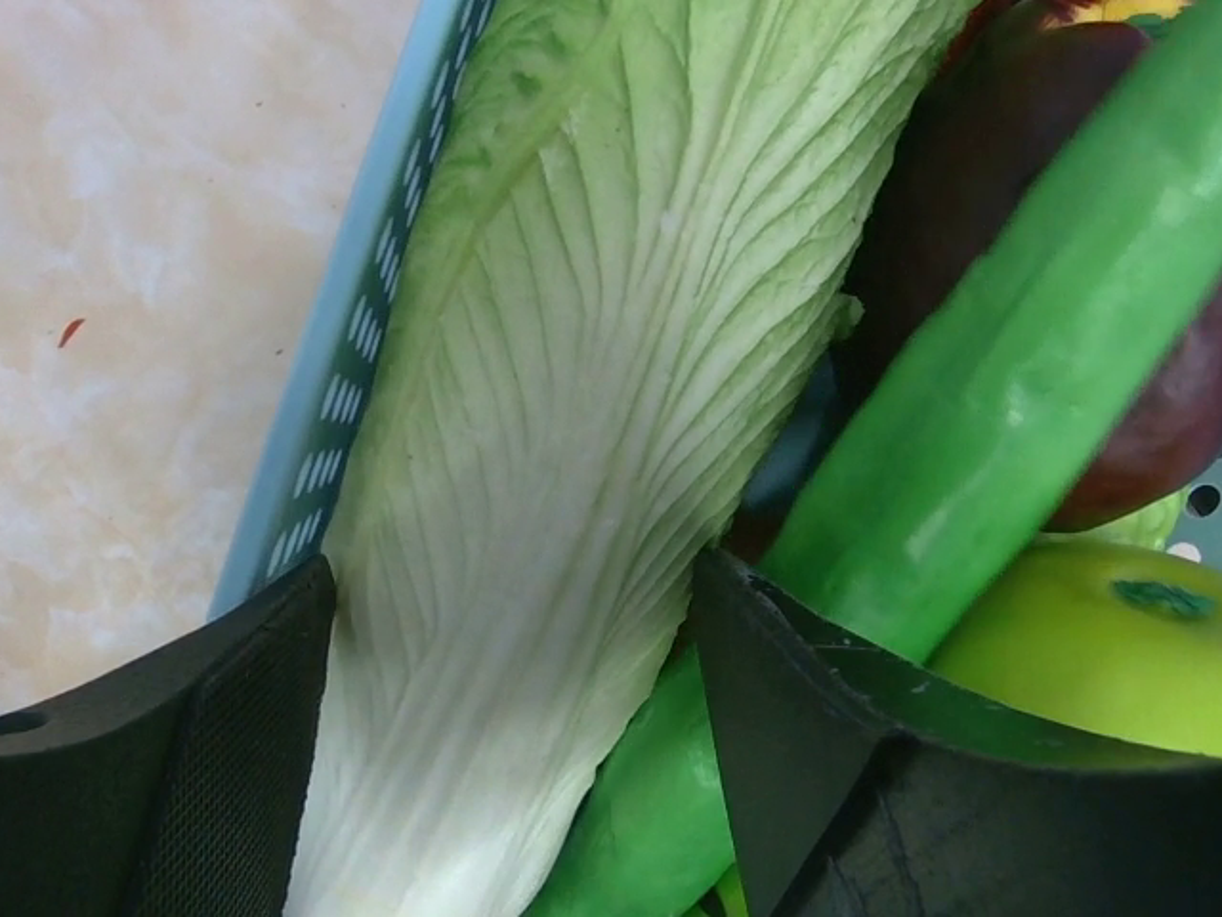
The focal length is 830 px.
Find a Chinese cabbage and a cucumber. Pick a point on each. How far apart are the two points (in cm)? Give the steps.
Chinese cabbage: at (592, 383), depth ≈ 12.7 cm
Cucumber: at (1032, 344), depth ≈ 10.2 cm
Difference in the image plane ≈ 5.3 cm
Depth difference = 12.7 − 10.2 = 2.5 cm
Straight-line distance = √(difference in the image plane² + depth difference²) = √(5.3² + 2.5²) = 5.9 cm
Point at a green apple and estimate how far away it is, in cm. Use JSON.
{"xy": [1110, 652], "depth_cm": 11.9}
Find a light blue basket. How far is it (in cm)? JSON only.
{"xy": [365, 325], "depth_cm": 14.3}
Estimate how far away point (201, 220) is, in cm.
20.8
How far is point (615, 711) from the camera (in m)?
0.153
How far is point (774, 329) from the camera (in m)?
0.133
